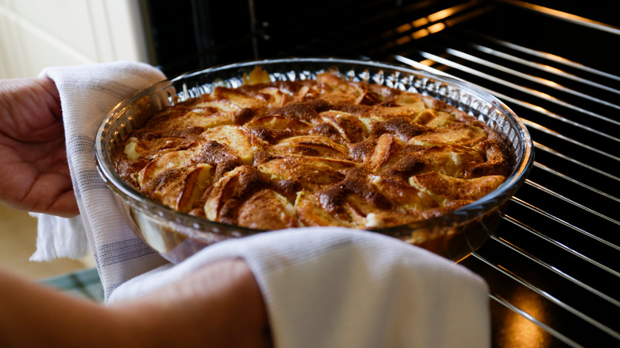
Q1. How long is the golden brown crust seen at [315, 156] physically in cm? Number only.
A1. 24.3

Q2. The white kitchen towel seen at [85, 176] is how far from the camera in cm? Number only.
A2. 52.1

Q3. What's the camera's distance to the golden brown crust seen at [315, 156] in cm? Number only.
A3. 52.7

